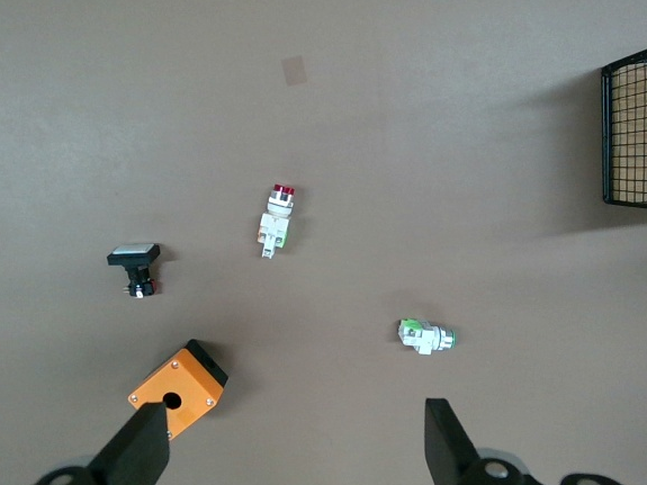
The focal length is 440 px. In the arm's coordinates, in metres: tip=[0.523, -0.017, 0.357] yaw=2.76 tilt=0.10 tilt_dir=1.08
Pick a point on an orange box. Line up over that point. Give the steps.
Orange box: at (189, 382)
Going straight down, the gripper lands at: (320, 241)
Error right in the image ≈ -0.149 m
Error up in the image ≈ -0.144 m
Image right, in the arm's axes = (cos(yaw), sin(yaw)) = (cos(2.76), sin(2.76)) = (-0.928, 0.372)
Image up, in the arm's axes = (-sin(yaw), cos(yaw)) = (-0.372, -0.928)
Move = error right × image right + error up × image up = -0.149 × (-0.928, 0.372) + (-0.144) × (-0.372, -0.928) = (0.192, 0.078) m
New position = tip + move = (0.523, -0.017) + (0.192, 0.078) = (0.715, 0.061) m
Length of the move = √(0.192² + 0.078²) = 0.207 m
Lined up before the move (within 0.02 m)? 0.207 ≥ 0.02, so no
